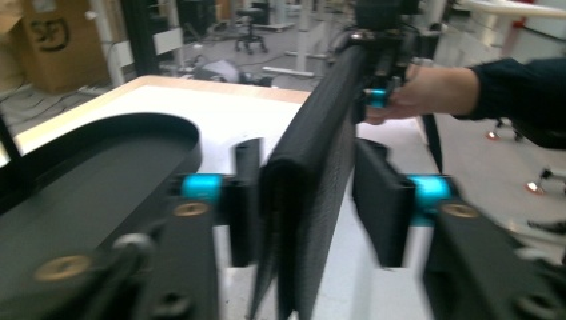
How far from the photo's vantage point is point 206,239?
6.0 cm

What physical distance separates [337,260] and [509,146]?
7.031ft

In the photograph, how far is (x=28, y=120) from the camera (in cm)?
175.7

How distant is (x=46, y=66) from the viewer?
6.529 ft

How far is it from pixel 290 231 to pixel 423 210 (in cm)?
3.6

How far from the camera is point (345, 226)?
0.268 meters

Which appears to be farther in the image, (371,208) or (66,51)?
(66,51)

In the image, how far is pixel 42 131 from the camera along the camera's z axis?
16.10 inches

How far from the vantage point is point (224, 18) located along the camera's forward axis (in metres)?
4.228

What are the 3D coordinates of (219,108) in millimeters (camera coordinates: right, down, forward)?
(-105, -85, 480)

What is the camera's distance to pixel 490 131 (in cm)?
201.7

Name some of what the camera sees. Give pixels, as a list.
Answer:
- wallet (310, 194)

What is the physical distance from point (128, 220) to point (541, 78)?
463 mm

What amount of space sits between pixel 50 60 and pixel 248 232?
260.4cm

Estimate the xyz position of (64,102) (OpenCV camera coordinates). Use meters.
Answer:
(-1.519, -0.404, 1.998)

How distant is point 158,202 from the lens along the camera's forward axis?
26.2cm

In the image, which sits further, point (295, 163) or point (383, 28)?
point (383, 28)

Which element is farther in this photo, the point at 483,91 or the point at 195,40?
the point at 195,40
